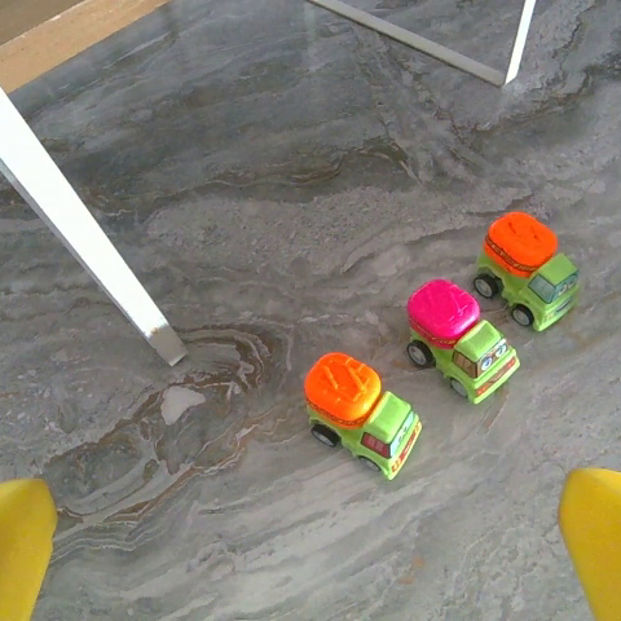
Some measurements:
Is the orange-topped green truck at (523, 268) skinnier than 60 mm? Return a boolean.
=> true
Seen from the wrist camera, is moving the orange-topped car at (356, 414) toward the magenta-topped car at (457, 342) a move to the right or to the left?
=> right
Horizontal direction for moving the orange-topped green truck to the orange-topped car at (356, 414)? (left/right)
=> left
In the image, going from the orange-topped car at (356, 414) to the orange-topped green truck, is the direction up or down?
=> up
